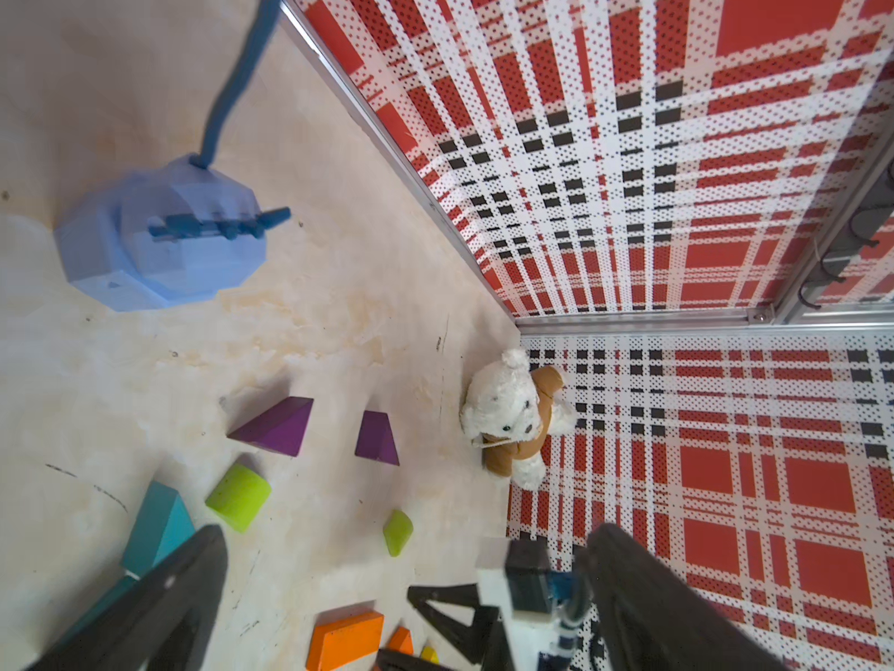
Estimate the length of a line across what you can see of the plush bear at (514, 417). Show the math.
Physical size ≈ 19.6 cm
Edges: (484, 465), (547, 366)
Size in the image = √((547 − 484)² + (465 − 366)²) = 117 px
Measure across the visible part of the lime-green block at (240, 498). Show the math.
Physical size ≈ 3.2 cm
Edges: (219, 482), (258, 511)
Size in the image = √((258 − 219)² + (511 − 482)²) = 49 px
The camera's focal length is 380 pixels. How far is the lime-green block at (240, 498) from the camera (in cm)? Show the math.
Distance from the camera = focal length × physical size ÷ size in the image = 380 × 3.2 ÷ 49 = 24.8 cm
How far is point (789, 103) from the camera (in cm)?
34.6
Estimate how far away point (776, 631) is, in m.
0.567
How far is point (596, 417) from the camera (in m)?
0.783
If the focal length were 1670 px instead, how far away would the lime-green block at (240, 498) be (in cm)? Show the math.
Distance from the camera = focal length × physical size ÷ size in the image = 1670 × 3.2 ÷ 49 = 109.1 cm
